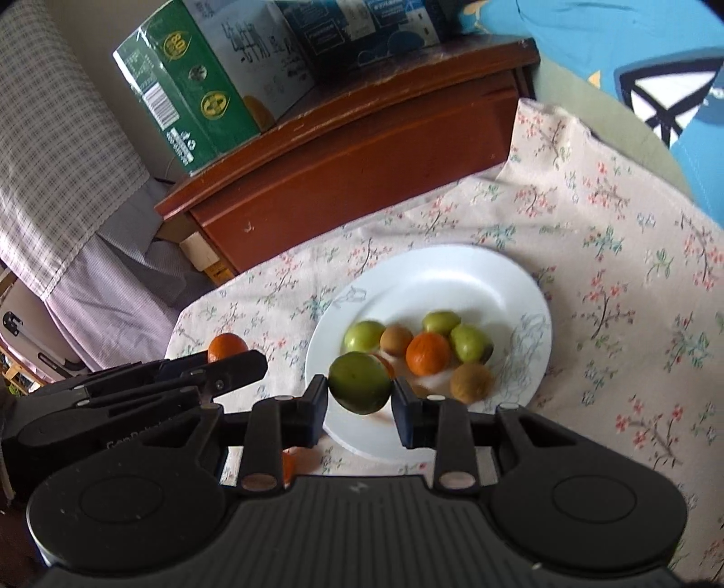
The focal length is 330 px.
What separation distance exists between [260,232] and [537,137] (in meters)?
0.352

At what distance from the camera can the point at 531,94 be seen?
30.0 cm

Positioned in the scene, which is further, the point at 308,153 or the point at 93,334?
the point at 93,334

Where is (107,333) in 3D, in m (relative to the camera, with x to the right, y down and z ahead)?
(-0.512, 0.059, 0.552)

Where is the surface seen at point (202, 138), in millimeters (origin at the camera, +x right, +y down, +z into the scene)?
(-172, -186, 315)

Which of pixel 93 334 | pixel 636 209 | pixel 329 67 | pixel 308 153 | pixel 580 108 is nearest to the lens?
pixel 636 209

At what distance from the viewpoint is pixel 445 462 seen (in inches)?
2.52

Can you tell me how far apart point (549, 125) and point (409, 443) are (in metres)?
0.326

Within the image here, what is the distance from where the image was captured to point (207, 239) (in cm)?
43.1

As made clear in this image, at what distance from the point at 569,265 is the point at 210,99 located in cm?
39.0

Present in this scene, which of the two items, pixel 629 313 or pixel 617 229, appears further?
pixel 617 229

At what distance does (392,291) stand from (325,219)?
153mm

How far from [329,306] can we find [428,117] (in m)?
0.232

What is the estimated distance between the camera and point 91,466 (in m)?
0.048

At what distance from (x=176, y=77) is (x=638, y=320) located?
0.485m

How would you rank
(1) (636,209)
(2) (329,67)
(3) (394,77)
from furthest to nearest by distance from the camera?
(2) (329,67), (3) (394,77), (1) (636,209)

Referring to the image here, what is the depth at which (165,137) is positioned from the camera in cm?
31.3

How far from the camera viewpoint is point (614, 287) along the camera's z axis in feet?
0.719

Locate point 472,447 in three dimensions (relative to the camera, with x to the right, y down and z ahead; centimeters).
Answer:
(2.6, 3.3, 6.9)

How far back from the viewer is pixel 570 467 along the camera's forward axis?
0.053 m

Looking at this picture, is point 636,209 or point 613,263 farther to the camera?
point 613,263

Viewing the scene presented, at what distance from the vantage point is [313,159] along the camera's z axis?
13.95 inches

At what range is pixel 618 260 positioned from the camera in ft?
0.745
